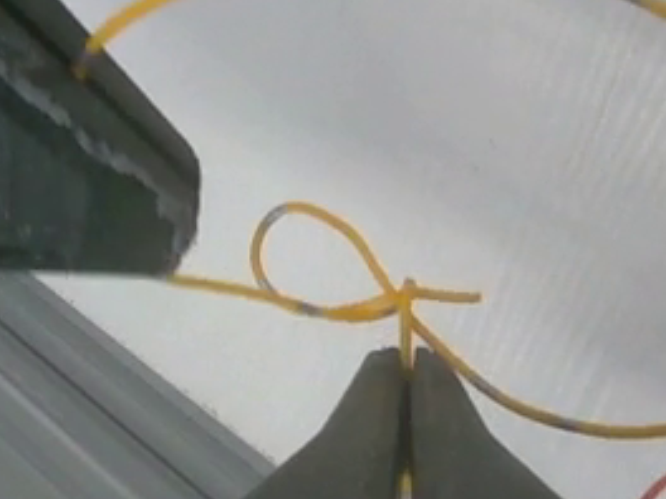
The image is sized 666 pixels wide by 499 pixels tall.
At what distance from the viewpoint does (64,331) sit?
1.053 ft

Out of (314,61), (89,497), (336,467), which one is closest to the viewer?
(336,467)

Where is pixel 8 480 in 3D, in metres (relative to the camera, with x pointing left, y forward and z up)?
(0.108, 0.337, -0.078)

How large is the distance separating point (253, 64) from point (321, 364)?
0.083 metres

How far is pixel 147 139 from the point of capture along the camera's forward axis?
11.1 centimetres

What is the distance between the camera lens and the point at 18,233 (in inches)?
4.33

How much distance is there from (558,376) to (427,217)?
0.050 meters

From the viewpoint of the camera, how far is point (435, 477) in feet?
0.312

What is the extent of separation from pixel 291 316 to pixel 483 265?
5.9cm

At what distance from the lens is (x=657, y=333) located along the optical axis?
204 mm

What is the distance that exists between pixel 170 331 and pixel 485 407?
0.104 meters

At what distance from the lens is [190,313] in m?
0.285

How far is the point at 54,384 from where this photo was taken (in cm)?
32.5

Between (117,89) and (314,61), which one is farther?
(314,61)

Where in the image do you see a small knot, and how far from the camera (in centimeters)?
(409, 298), 24.1 centimeters

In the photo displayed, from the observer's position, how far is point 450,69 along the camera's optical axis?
0.233m

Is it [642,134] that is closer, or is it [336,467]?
[336,467]

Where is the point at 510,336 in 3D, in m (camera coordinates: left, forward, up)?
(-0.041, 0.225, -0.020)
